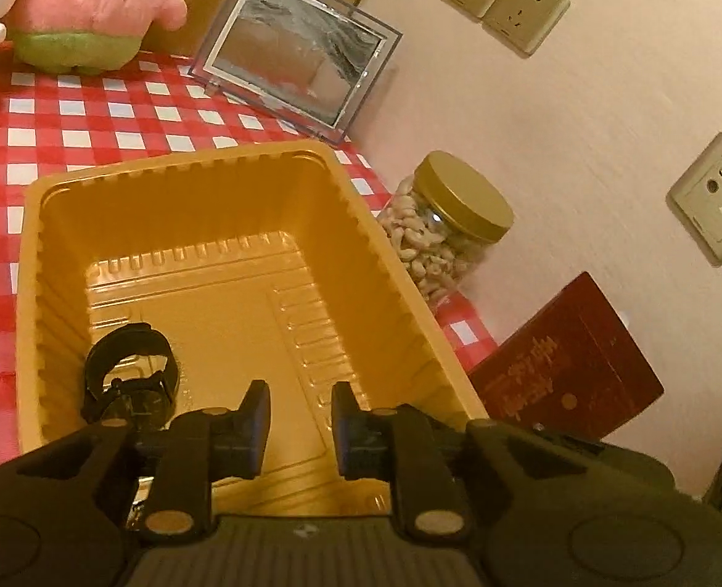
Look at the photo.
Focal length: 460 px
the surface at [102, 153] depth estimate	14 inches
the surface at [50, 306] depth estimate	8 inches
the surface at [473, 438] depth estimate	4 inches
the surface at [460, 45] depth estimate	19 inches
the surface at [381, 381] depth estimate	11 inches
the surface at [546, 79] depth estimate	17 inches
